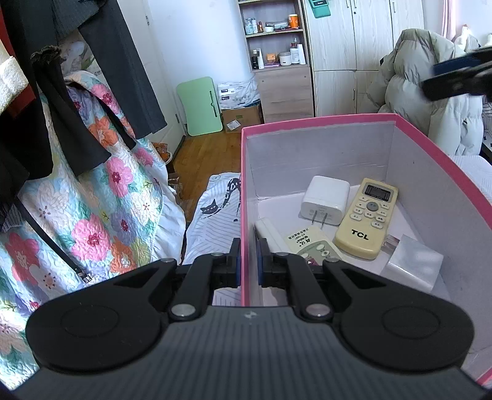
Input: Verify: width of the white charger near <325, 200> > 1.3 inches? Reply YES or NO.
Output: YES
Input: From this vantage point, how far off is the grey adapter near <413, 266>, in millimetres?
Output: 168 millimetres
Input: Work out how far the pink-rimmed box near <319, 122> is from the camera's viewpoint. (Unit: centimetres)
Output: 25.1 centimetres
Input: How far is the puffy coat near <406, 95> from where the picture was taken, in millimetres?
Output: 736 millimetres
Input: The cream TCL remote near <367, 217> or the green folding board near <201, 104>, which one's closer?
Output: the cream TCL remote
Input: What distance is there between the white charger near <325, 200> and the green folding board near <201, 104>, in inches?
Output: 86.1 inches
